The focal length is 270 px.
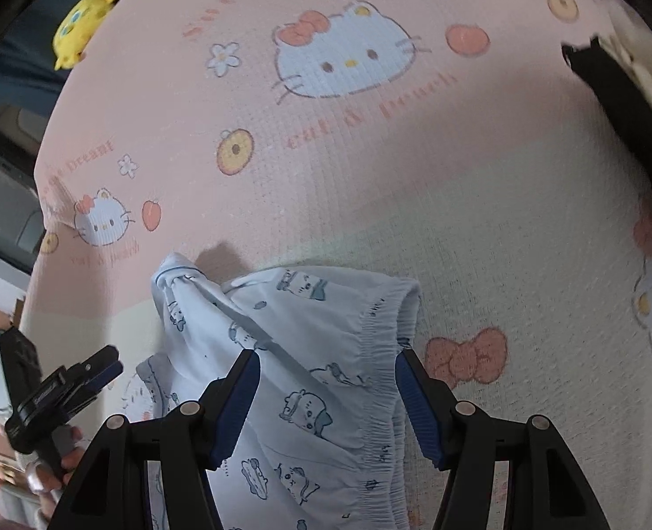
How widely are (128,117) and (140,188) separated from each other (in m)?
0.154

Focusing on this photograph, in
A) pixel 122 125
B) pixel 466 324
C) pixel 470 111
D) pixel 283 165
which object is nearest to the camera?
pixel 466 324

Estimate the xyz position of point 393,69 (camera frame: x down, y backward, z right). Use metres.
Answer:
(-0.208, -0.229, 0.070)

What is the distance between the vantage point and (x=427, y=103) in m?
0.202

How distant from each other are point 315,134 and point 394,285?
0.566 feet

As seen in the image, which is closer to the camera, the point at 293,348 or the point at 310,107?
the point at 293,348

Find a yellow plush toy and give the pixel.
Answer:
(80, 24)

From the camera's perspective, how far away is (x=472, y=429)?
60 millimetres

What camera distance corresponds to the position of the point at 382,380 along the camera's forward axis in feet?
0.457

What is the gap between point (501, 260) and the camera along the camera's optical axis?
13.2 cm

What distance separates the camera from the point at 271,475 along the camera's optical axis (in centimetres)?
16.0

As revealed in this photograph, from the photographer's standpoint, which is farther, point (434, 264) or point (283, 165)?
point (283, 165)

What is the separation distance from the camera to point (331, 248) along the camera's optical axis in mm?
193

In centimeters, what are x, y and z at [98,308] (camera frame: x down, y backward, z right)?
(9.0, -45.8, -52.1)

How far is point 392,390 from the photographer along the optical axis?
13.5 centimetres

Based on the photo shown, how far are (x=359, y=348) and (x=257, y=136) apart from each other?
250 millimetres

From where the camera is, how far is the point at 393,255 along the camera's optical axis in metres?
0.167

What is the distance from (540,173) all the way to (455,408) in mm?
161
